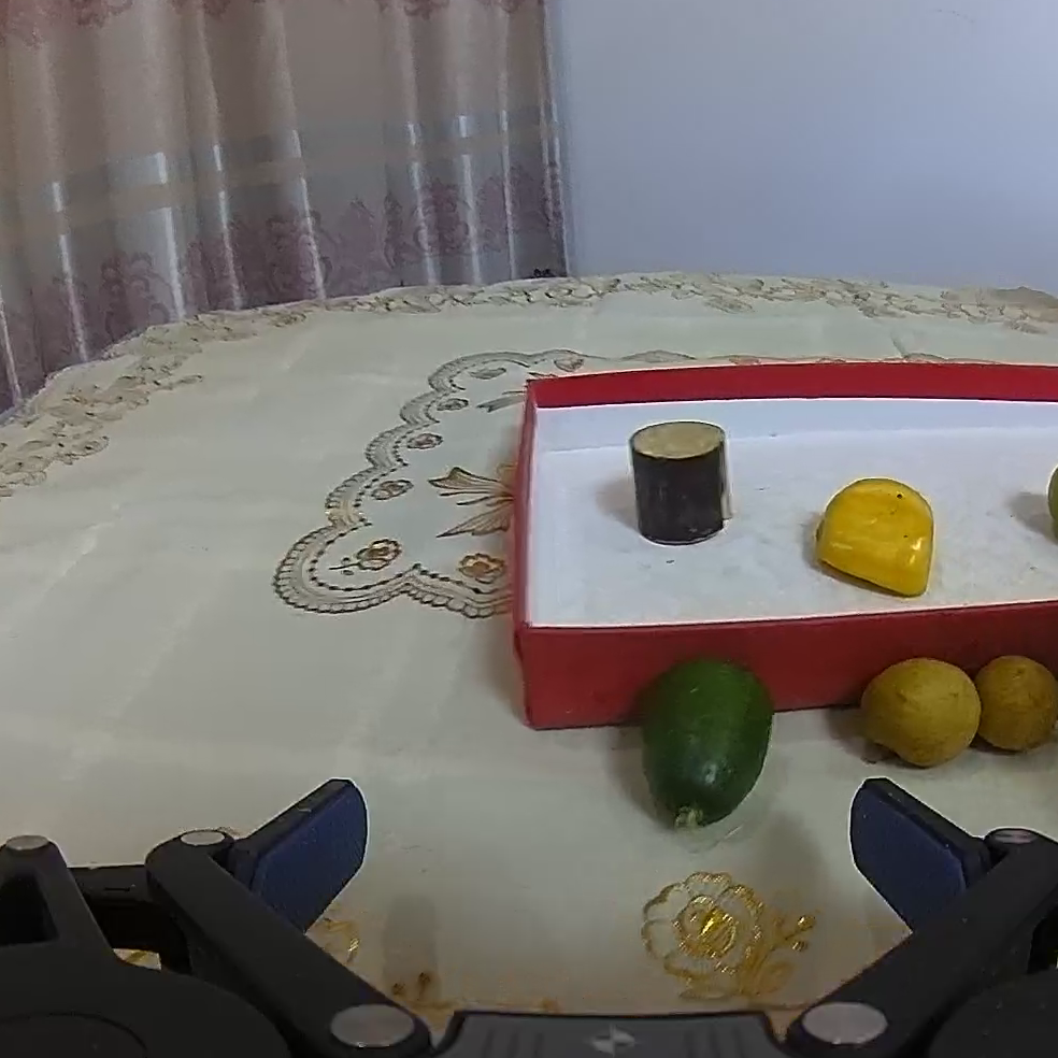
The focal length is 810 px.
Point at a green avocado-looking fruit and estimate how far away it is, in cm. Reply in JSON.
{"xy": [706, 742], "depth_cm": 17.6}
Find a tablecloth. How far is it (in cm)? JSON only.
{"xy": [188, 570], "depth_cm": 29.1}
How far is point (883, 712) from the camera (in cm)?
19.1
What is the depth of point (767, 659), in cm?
20.0
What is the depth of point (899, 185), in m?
1.091
